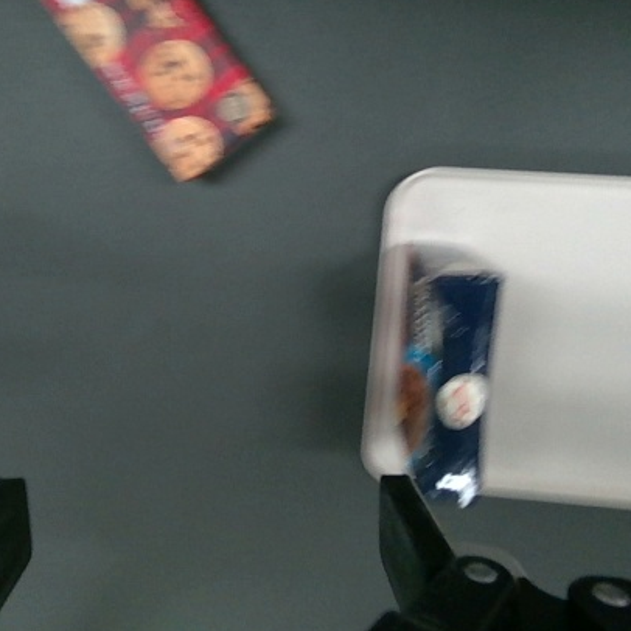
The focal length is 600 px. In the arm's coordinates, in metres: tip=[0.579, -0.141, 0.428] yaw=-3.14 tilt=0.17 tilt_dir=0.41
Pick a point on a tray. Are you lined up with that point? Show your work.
Tray: at (613, 322)
Going straight down, the gripper lands at: (290, 255)
Error right in the picture: about 0.248 m
Error up in the picture: about -0.048 m
Picture right, in the arm's axes = (cos(yaw), sin(yaw)) = (cos(-3.14), sin(-3.14)) = (-1.000, -0.002)
Picture up, in the arm's axes = (-sin(yaw), cos(yaw)) = (0.002, -1.000)
Move = error right * picture right + error up * picture up = 0.248 * (-1.000, -0.002) + (-0.048) * (0.002, -1.000) = (-0.248, 0.048) m
New position = tip + move = (0.579, -0.141) + (-0.248, 0.048) = (0.331, -0.093) m
Length of the move = sqrt((-0.248)^2 + 0.048^2) = 0.253 m
Lined up (within 0.02 m)? 0.253 >= 0.02, so no
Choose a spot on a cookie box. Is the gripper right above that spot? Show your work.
Cookie box: at (162, 56)
Going straight down, the gripper lands at: (290, 255)
Error right in the picture: about -0.091 m
Error up in the picture: about 0.147 m
Picture right, in the arm's axes = (cos(yaw), sin(yaw)) = (cos(-3.14), sin(-3.14)) = (-1.000, -0.002)
Picture up, in the arm's axes = (-sin(yaw), cos(yaw)) = (0.002, -1.000)
Move = error right * picture right + error up * picture up = -0.091 * (-1.000, -0.002) + 0.147 * (0.002, -1.000) = (0.091, -0.147) m
New position = tip + move = (0.579, -0.141) + (0.091, -0.147) = (0.670, -0.288) m
Length of the move = sqrt(0.091^2 + (-0.147)^2) = 0.173 m
Lined up (within 0.02 m)? 0.173 >= 0.02, so no
